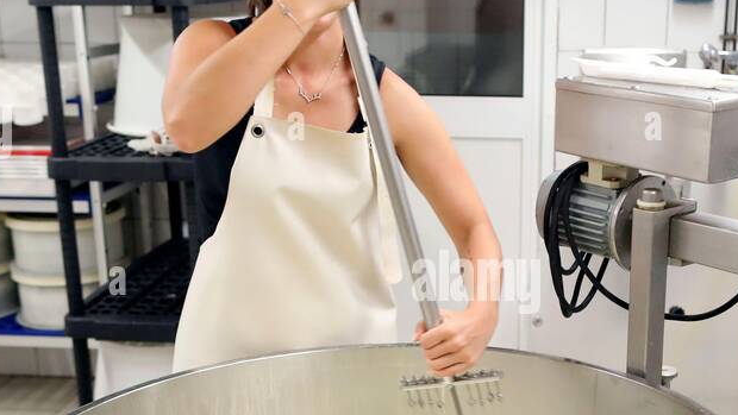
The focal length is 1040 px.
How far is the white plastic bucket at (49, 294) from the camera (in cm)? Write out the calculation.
Endpoints: (13, 281), (96, 281)
True span ≈ 25.8 cm
Span in the image = 96 - 13 = 83 px
Distance from the camera = focal length · true span / span in the image = 1040 · 25.8 / 83 = 323.3 cm
